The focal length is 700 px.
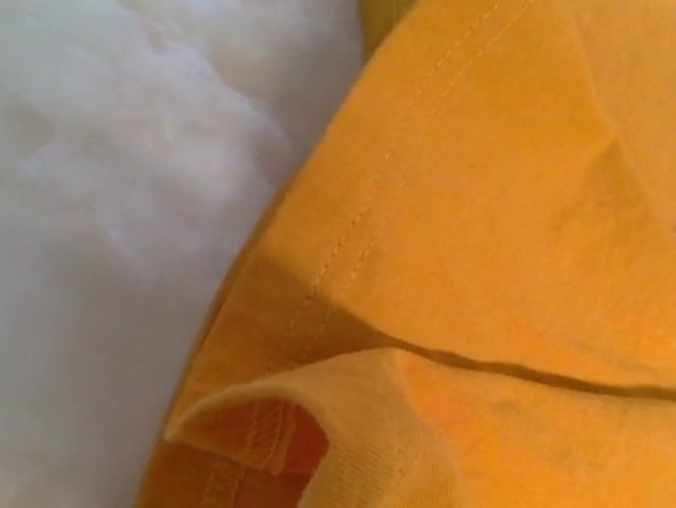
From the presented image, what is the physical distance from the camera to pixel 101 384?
146mm

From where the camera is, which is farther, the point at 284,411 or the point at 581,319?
the point at 581,319

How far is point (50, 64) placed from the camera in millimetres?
157

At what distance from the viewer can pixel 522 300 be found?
0.617ft

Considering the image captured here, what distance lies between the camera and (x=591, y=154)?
20.3cm

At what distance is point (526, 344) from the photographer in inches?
7.33

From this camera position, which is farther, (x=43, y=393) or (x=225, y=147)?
(x=225, y=147)

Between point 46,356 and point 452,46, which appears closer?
point 46,356

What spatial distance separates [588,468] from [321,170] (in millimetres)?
103

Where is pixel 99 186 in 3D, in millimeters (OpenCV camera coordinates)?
(-53, -15, 155)

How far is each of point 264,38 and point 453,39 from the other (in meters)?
0.050

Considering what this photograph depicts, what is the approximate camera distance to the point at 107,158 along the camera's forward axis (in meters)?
0.157

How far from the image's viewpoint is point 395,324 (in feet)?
0.570

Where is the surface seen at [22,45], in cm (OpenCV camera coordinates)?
(-7.1, -4.7, 15.5)

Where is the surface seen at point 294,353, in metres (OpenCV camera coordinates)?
(-0.010, 0.023, 0.162)

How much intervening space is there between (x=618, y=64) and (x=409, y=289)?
0.322 ft

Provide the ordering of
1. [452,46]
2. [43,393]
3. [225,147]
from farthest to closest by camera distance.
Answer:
[452,46]
[225,147]
[43,393]

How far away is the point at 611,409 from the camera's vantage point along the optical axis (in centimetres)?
18.8

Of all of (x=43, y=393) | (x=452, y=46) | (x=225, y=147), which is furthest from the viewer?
(x=452, y=46)

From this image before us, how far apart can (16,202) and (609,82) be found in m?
0.166

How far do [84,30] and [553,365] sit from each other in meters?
0.144

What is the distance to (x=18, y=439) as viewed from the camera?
0.452 feet
